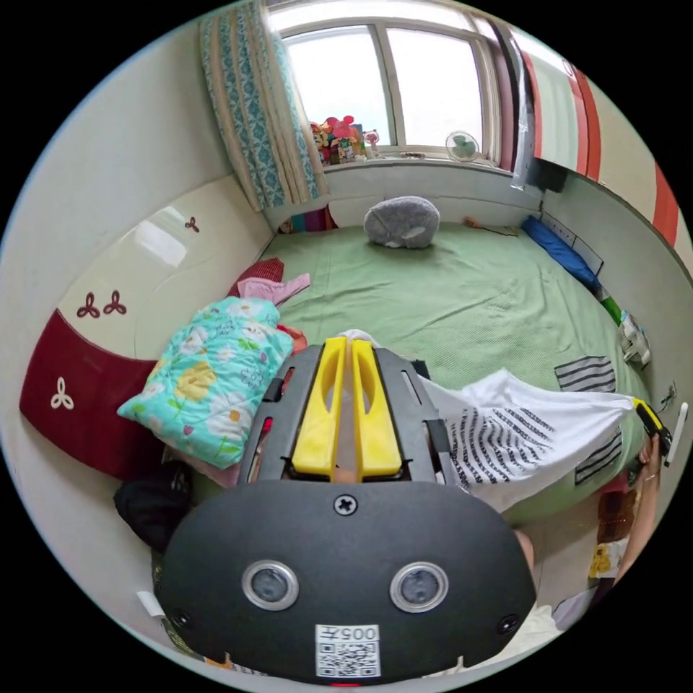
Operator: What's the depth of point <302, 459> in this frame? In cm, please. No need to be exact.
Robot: The camera is 6 centimetres from point <302, 459>.
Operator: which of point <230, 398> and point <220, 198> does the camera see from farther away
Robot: I think point <220, 198>.
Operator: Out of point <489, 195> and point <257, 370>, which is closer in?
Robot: Point <257, 370> is the nearer one.
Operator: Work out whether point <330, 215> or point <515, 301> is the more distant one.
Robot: Point <330, 215>, by depth.
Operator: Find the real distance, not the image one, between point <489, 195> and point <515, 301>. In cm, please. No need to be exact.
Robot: About 106 centimetres.
